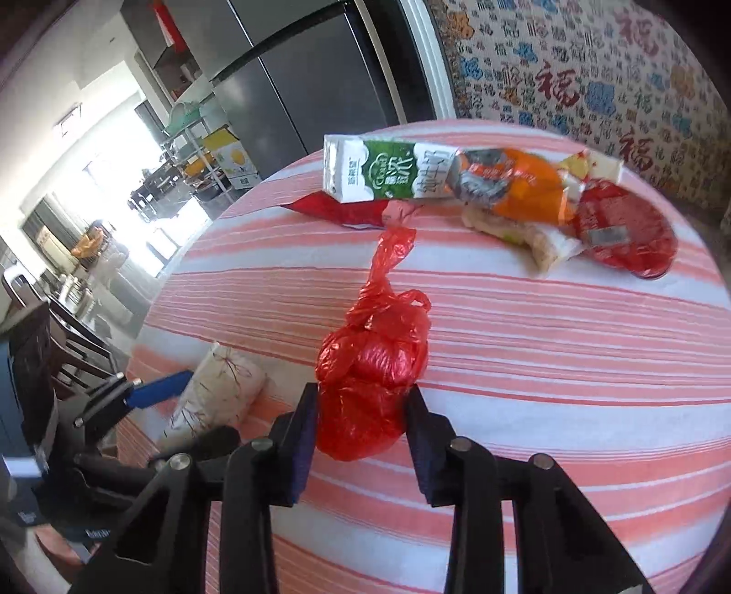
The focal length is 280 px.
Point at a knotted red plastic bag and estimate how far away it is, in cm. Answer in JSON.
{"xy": [370, 361], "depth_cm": 10.4}
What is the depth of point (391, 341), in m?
0.108
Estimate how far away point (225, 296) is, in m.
0.223
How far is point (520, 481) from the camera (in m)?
0.058
